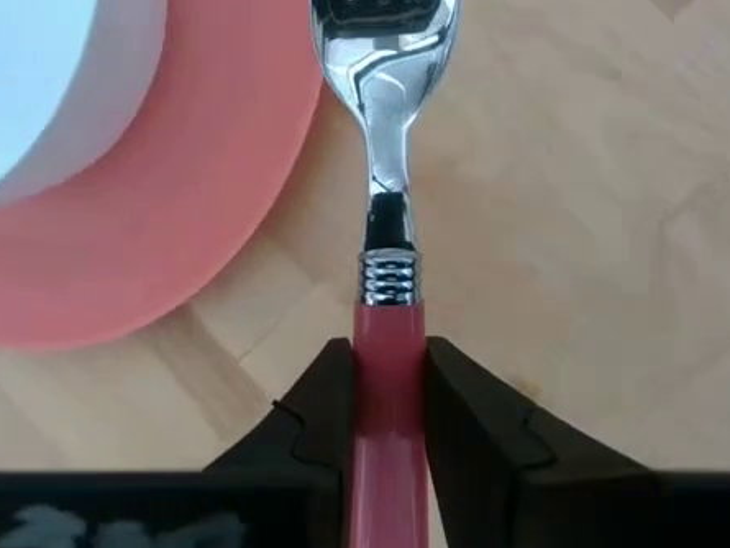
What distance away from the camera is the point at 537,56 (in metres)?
0.17

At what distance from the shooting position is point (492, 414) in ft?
0.24

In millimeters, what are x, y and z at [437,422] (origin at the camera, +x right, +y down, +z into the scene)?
(12, 24, 88)

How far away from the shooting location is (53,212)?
208 millimetres

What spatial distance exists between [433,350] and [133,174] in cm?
15.3

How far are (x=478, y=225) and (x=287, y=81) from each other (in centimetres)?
8.0

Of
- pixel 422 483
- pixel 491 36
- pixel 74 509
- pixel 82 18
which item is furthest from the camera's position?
pixel 491 36

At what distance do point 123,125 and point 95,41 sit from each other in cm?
5.5

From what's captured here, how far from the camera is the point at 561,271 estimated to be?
0.18 m

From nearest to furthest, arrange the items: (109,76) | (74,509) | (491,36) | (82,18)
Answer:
(74,509) → (82,18) → (109,76) → (491,36)

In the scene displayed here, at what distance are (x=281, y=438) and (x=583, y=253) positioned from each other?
144 mm

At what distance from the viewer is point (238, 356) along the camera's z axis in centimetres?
20.4

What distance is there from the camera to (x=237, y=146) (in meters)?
0.18

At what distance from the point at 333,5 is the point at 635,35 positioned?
0.12 meters

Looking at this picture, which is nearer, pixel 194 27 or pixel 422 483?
pixel 422 483

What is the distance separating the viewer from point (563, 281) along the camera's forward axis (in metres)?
0.18

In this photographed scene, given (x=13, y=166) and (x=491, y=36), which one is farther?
(x=491, y=36)

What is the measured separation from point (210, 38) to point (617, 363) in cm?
17.9

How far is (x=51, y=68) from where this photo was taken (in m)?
0.14

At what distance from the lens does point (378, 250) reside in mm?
94

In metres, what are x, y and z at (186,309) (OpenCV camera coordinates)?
(-0.070, 0.014, 0.204)

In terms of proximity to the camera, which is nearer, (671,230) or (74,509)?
(74,509)

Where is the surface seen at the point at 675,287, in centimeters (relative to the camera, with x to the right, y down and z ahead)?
(10.0, 0.4, 17.6)
